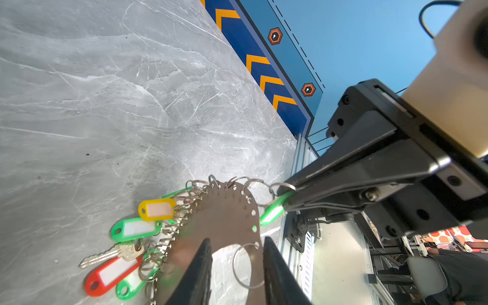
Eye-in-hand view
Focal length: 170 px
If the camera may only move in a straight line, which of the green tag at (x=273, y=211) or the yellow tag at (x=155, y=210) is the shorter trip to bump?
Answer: the green tag
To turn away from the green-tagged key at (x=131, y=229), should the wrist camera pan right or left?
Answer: right
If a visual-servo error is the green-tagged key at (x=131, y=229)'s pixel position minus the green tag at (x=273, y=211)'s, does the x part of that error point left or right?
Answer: left
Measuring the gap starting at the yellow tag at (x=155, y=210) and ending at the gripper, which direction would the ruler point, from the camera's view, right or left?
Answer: right
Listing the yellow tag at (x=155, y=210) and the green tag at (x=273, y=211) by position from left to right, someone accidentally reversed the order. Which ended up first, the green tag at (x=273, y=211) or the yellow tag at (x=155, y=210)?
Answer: the green tag
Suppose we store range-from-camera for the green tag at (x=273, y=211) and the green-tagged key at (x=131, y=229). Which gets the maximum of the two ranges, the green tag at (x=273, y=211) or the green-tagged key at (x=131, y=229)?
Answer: the green-tagged key
